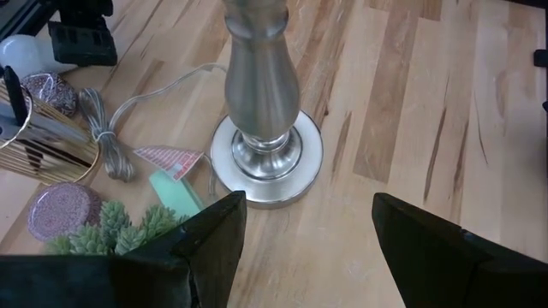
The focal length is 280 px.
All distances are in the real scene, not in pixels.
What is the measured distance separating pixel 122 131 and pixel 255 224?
214mm

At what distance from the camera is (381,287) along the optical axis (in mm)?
300

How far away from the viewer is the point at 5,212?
1.045 ft

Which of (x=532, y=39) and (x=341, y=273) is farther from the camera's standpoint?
(x=532, y=39)

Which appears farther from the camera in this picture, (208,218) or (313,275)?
(313,275)

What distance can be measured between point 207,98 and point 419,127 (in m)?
0.290

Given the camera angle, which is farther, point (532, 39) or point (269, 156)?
point (532, 39)

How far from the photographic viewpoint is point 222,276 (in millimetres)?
79

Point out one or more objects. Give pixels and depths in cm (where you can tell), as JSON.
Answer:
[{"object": "green stapler", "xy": [175, 192], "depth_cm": 32.2}, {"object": "gold wire cup", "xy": [35, 140]}, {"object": "clear cord", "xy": [108, 146]}]

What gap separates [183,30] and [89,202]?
0.930ft

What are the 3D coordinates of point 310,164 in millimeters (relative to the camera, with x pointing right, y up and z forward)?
(39, -9, 322)

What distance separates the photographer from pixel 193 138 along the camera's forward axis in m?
0.362

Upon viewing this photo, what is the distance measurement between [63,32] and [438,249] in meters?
0.399

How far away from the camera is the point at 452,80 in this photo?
0.400 metres

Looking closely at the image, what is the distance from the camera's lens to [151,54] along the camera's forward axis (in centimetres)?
40.8

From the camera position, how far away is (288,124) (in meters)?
0.215

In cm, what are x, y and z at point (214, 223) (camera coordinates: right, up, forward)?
(-1.7, -1.8, 7.6)

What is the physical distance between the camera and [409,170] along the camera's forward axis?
34.7cm
